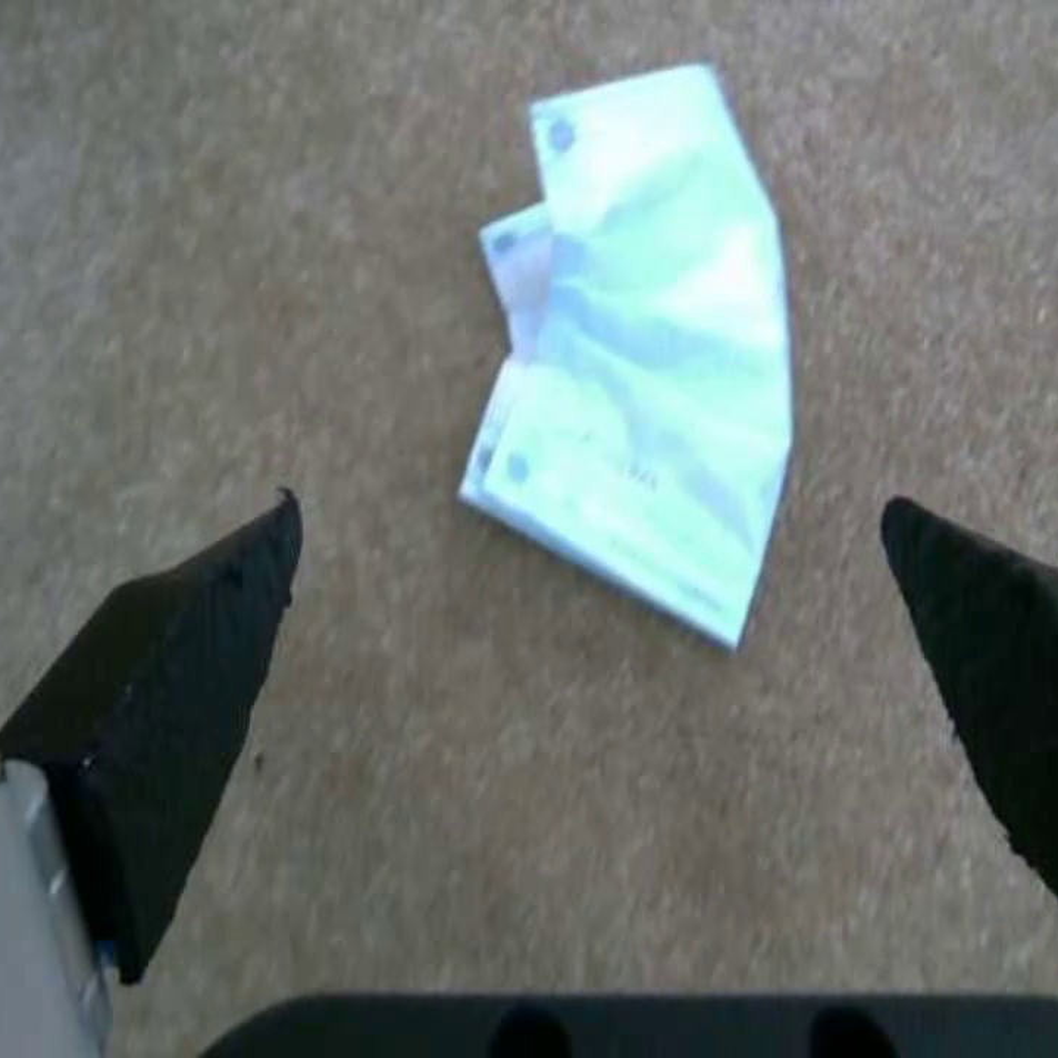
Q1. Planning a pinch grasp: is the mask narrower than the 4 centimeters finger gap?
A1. no

